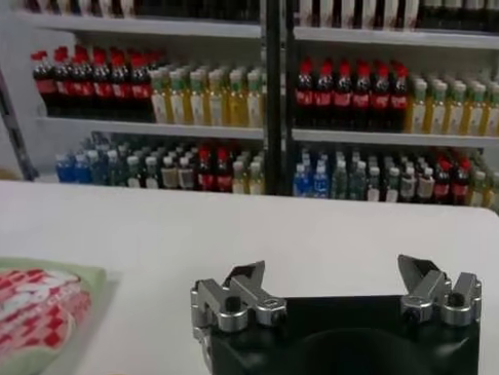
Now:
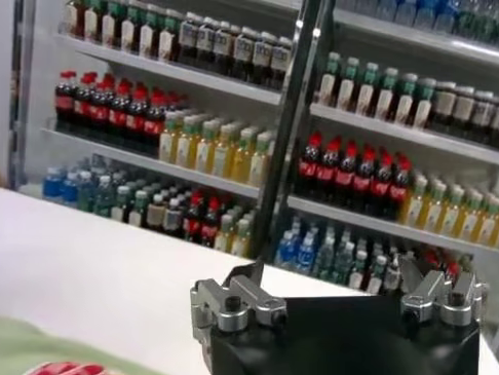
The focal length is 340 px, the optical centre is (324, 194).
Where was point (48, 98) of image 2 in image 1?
[29, 85]
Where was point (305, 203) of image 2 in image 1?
[310, 133]
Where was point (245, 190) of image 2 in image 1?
[249, 133]
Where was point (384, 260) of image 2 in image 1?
[397, 171]
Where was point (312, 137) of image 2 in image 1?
[302, 64]
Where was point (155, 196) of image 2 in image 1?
[165, 159]
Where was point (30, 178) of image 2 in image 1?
[40, 168]
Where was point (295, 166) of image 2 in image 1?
[292, 99]
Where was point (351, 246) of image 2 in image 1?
[363, 164]
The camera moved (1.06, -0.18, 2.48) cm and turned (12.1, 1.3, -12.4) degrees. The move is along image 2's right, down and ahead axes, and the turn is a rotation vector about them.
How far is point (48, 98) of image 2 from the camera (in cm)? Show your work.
In image 1: (29, 85)
Lens distortion: small
Without the rotation = (29, 85) rotated by (-12.1, -1.3, 12.4) degrees = (56, 100)
Shift in x = 56 - 48 = 8 px, too small to triangulate
Depth ≈ 130.8 cm
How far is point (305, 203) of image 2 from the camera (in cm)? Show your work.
In image 1: (310, 133)
Lens distortion: small
Without the rotation = (310, 133) rotated by (-12.1, -1.3, 12.4) degrees = (308, 202)
Shift in x = 308 - 305 = 3 px, too small to triangulate
Depth ≈ 128.0 cm
